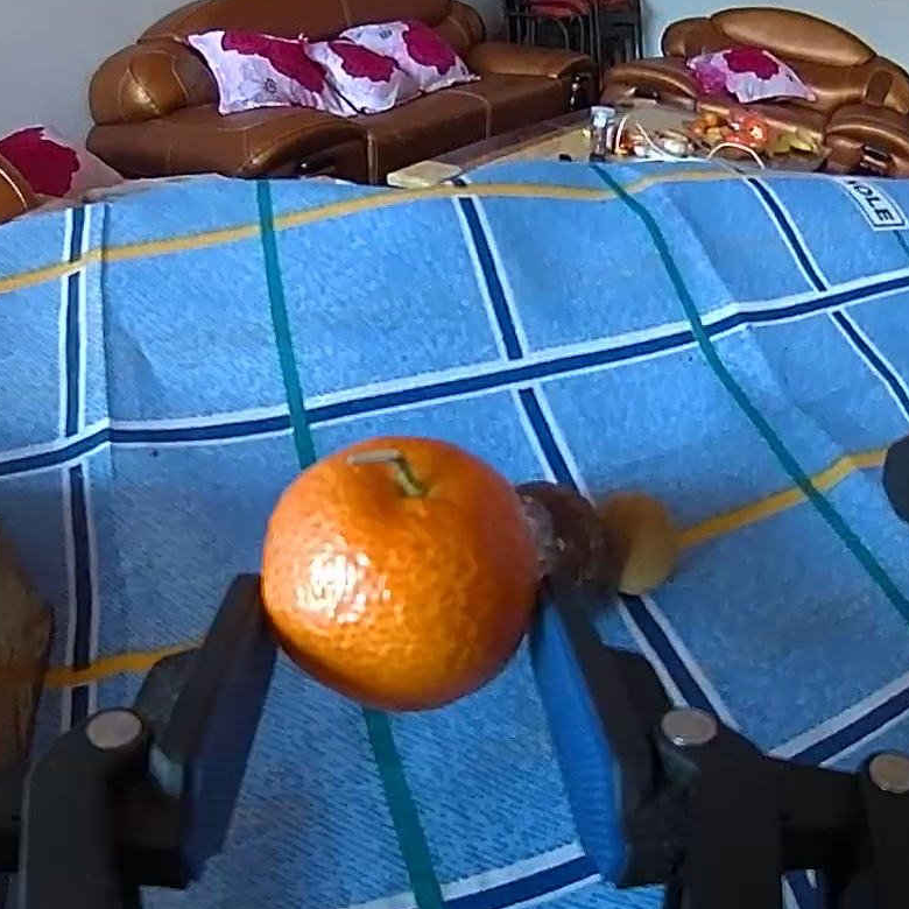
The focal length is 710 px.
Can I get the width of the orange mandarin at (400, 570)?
0.043 meters
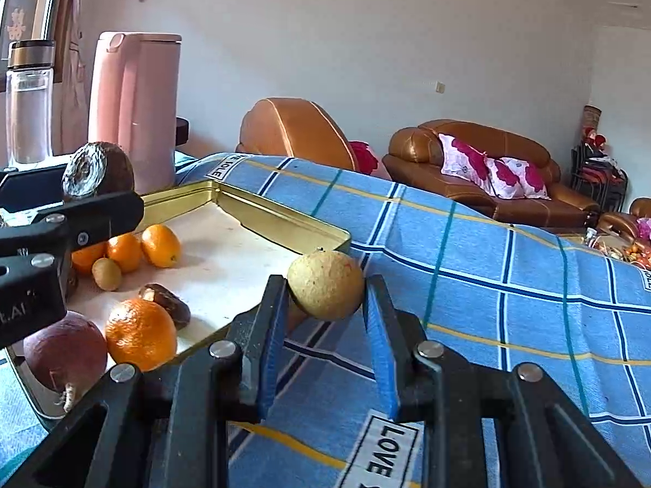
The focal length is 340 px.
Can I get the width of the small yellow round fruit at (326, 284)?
0.026 meters
